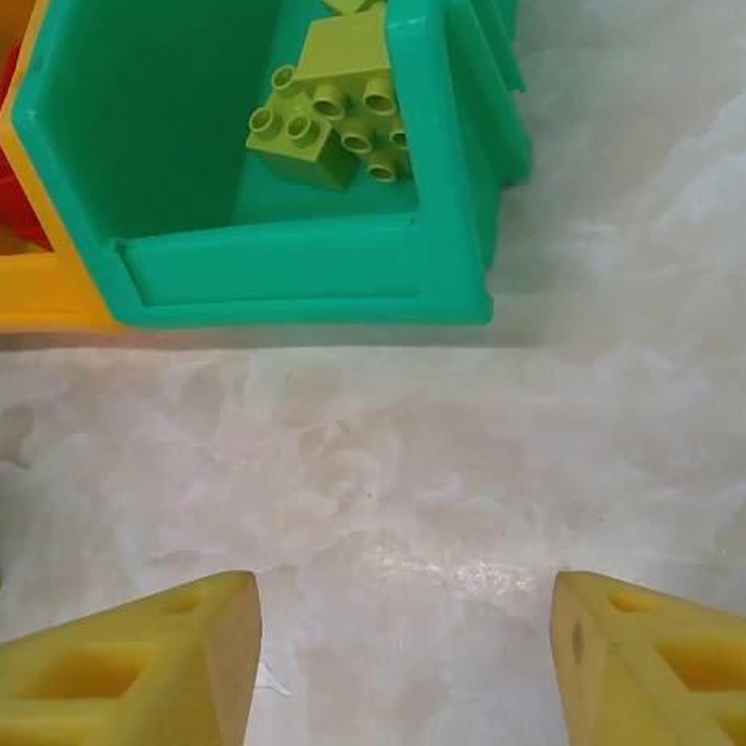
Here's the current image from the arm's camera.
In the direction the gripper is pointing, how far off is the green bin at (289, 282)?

~0.091m

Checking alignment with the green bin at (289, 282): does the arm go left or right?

left

